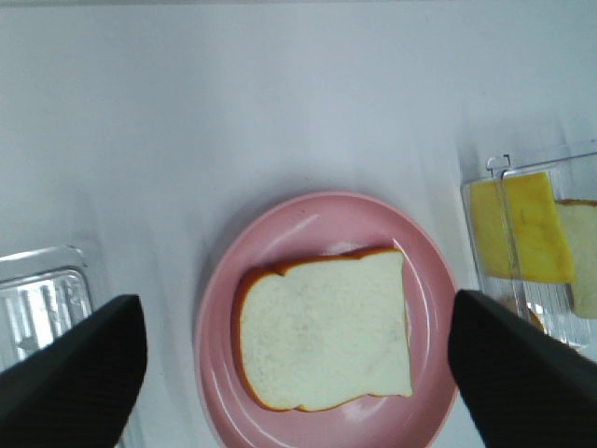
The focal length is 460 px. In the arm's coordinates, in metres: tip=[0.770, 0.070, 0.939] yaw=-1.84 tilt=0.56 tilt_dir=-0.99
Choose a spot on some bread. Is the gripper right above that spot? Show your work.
Bread: at (320, 343)
Where the gripper would land: (171, 262)
Gap right in the picture ≈ 0.099 m
Gap up in the picture ≈ -0.055 m
Picture right, in the arm's axes = (cos(yaw), sin(yaw)) = (cos(-1.84), sin(-1.84)) = (-0.266, -0.964)
Picture up, in the arm's axes = (-sin(yaw), cos(yaw)) = (0.964, -0.266)
Move = gap right × picture right + gap up × picture up = 0.099 × (-0.266, -0.964) + (-0.055) × (0.964, -0.266) = (-0.079, -0.081) m
Target = tip + move = (0.770, 0.070) + (-0.079, -0.081) = (0.691, -0.011) m
Length of the move = √((-0.079)² + (-0.081)²) = 0.113 m
Lined up (within 0.02 m)? 0.113 ≥ 0.02, so no
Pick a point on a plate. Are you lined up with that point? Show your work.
Plate: at (324, 223)
Where the gripper would land: (171, 262)
Gap right in the picture ≈ 0.110 m
Gap up in the picture ≈ 0.028 m
Picture right, in the arm's axes = (cos(yaw), sin(yaw)) = (cos(-1.84), sin(-1.84)) = (-0.266, -0.964)
Picture up, in the arm's axes = (-sin(yaw), cos(yaw)) = (0.964, -0.266)
Move = gap right × picture right + gap up × picture up = 0.110 × (-0.266, -0.964) + 0.028 × (0.964, -0.266) = (-0.002, -0.113) m
Target = tip + move = (0.770, 0.070) + (-0.002, -0.113) = (0.768, -0.043) m
Length of the move = √((-0.002)² + (-0.113)²) = 0.113 m
Lined up (within 0.02 m)? 0.113 ≥ 0.02, so no
